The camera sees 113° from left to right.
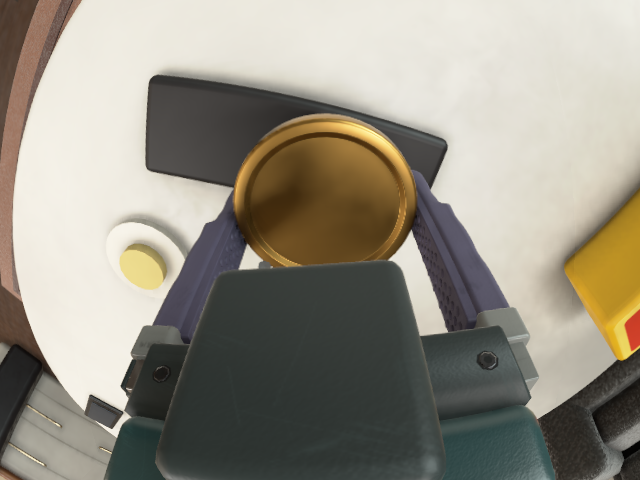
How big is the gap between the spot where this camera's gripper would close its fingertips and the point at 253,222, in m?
0.050

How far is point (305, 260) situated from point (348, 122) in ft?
0.208

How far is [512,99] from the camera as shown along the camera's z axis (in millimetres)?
179

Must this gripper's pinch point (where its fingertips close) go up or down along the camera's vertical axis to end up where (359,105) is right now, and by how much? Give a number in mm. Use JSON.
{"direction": "up", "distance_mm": 58}

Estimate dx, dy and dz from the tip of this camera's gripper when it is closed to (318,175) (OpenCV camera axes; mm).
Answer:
(-4, 1, -46)

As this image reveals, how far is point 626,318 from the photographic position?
17.6cm

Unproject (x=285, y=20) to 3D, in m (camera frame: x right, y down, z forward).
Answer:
(-0.020, -0.129, 0.160)

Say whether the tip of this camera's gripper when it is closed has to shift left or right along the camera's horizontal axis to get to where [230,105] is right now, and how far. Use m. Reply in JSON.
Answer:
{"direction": "left", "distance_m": 0.057}

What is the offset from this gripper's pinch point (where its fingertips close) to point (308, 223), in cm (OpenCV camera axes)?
(-0.8, 1.9, -3.4)

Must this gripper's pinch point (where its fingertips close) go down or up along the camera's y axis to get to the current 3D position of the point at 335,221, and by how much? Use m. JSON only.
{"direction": "down", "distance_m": 0.018}

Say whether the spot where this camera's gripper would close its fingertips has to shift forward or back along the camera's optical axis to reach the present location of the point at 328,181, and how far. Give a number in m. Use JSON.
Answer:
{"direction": "back", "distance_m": 0.045}

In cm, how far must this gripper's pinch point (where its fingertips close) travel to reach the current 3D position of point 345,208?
4.1

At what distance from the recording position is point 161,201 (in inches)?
9.04

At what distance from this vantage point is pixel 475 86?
17.7 cm

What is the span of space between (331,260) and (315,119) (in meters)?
0.062

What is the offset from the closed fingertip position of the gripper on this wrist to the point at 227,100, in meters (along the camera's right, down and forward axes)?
(-0.059, -0.058, 0.010)

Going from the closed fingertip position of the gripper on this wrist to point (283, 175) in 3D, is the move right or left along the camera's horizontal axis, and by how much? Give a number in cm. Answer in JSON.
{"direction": "left", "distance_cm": 1.7}

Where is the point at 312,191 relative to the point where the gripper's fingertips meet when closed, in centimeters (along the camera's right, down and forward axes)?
(-0.7, 0.7, -4.2)

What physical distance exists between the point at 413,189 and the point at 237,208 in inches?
2.75

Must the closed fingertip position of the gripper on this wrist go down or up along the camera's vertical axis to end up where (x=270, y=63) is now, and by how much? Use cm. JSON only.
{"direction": "up", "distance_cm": 8.1}
